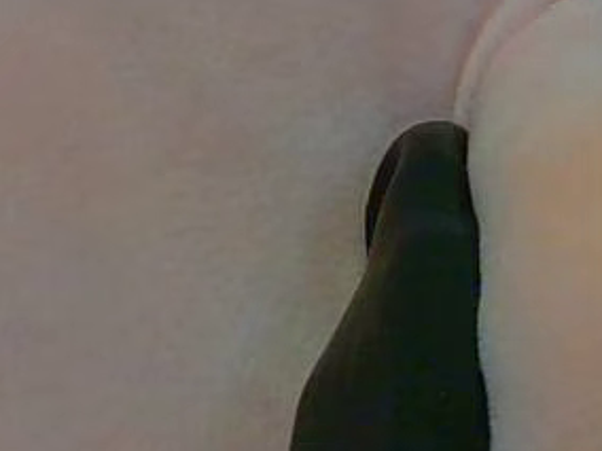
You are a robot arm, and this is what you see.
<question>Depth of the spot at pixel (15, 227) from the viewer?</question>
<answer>Roughly 9.9cm</answer>
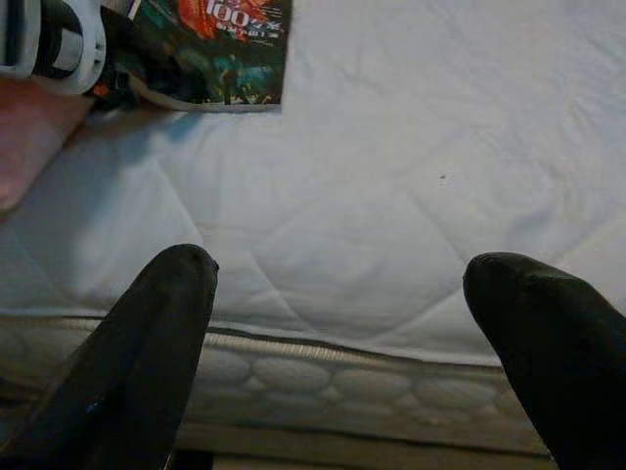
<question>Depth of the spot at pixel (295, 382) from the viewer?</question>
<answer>Roughly 35.4cm</answer>
